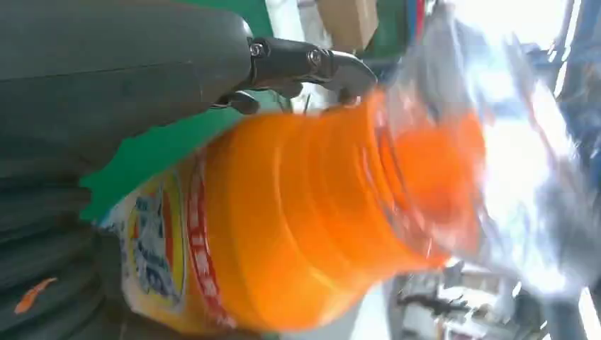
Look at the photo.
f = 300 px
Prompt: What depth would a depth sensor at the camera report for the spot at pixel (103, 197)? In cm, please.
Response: 40.2 cm

